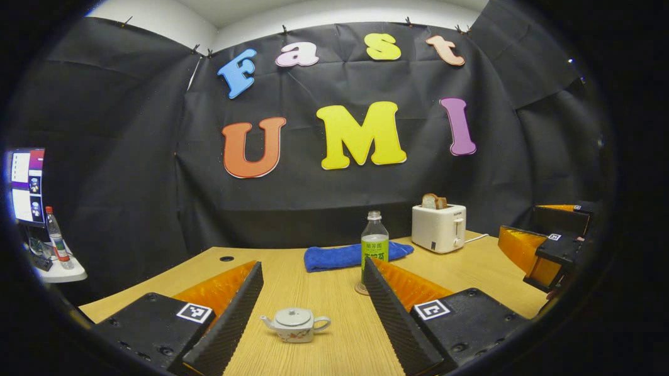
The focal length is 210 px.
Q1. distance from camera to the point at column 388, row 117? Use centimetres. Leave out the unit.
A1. 75.9

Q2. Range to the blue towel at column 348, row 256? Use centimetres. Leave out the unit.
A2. 58.6

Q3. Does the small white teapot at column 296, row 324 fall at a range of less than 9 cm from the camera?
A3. no

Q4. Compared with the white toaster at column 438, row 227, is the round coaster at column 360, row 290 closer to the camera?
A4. yes

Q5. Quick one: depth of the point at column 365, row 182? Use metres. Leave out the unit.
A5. 0.763

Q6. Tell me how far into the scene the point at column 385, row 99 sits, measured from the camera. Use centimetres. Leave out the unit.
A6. 76.4

